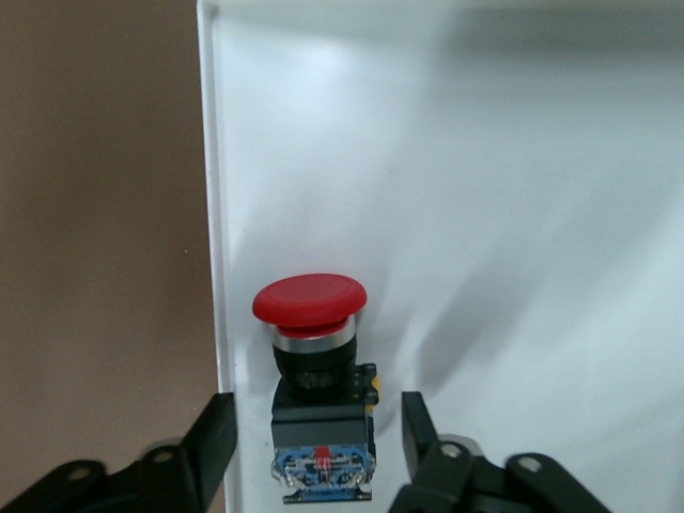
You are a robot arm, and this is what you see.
Query: Is the gripper pointing at the red cap tightly enough, meaning within 1 in? Return a boolean.
Result: False
Query: How far ahead of the fingertips, along the gripper's axis, is the red cap, in inches?
Result: 0.3 in.
